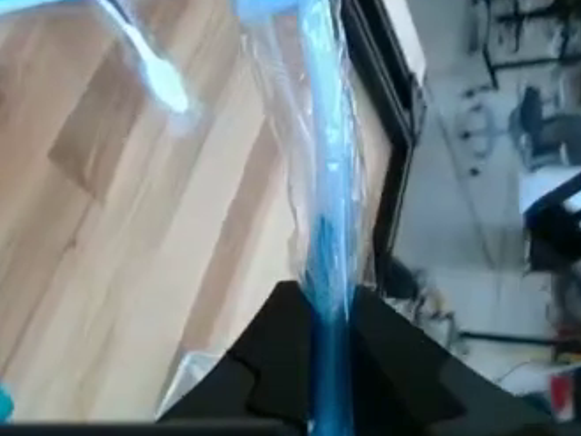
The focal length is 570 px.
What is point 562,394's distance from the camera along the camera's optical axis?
318.9 centimetres

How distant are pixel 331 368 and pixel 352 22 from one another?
48.6 cm

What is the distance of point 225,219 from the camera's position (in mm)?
375

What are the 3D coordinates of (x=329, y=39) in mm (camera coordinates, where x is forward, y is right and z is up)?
(96, 6, 30)

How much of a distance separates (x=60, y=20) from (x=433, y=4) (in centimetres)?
398.7

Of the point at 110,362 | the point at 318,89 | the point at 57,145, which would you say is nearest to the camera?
the point at 318,89

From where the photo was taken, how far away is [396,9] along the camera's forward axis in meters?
0.654

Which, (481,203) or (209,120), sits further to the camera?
(481,203)

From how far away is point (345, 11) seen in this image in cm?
51.9

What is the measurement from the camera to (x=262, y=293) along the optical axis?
0.415 metres

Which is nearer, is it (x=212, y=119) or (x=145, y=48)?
(x=145, y=48)

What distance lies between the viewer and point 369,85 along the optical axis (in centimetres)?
58.3

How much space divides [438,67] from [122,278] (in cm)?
394.2

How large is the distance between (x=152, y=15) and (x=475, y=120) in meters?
4.775

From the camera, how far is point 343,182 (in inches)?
3.83

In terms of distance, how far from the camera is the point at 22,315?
0.801 feet

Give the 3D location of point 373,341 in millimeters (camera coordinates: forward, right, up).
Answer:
(80, 11, -17)
